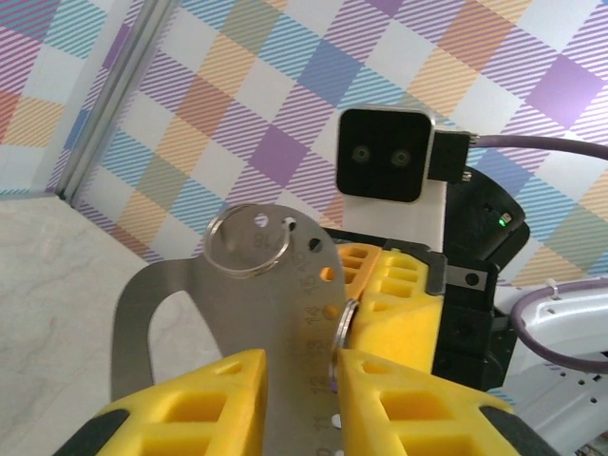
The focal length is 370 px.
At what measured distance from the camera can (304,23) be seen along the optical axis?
26.39 inches

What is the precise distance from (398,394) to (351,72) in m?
0.68

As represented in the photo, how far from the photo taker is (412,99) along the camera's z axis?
2.157ft

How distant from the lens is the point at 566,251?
0.65 meters

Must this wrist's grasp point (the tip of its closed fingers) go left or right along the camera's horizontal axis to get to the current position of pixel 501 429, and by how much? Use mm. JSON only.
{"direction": "right", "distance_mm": 31}

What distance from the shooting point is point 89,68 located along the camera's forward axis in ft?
2.17

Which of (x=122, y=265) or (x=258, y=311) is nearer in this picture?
(x=258, y=311)

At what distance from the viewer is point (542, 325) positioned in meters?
0.29

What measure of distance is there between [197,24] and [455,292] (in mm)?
724

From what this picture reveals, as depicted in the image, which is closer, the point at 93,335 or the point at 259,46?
the point at 93,335

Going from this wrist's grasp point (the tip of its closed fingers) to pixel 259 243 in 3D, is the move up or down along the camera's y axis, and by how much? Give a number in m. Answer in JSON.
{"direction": "up", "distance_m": 0.031}

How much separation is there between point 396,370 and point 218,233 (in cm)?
6.0

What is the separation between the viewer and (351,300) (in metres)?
0.11

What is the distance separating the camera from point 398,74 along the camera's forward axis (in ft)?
2.15

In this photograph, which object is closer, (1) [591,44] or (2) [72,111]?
(1) [591,44]

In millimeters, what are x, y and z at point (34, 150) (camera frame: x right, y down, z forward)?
(-472, -141, 661)

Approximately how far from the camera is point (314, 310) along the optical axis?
0.333 ft

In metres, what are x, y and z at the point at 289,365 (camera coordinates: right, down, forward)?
(-0.002, 0.036, 0.099)

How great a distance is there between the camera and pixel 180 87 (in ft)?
2.38

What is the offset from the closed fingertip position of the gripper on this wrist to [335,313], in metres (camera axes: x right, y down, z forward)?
(0.009, -0.013, 0.008)

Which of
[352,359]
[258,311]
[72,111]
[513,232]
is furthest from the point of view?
[72,111]

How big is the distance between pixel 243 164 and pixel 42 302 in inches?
15.87

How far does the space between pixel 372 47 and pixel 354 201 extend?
0.57 metres

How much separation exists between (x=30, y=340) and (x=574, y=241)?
2.708ft

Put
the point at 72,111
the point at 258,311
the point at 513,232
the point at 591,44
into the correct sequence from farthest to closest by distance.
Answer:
the point at 72,111 > the point at 591,44 > the point at 513,232 > the point at 258,311

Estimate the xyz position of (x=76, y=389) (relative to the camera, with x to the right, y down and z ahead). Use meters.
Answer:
(-0.238, 0.172, 0.396)

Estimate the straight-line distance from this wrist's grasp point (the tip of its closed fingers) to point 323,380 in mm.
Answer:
9
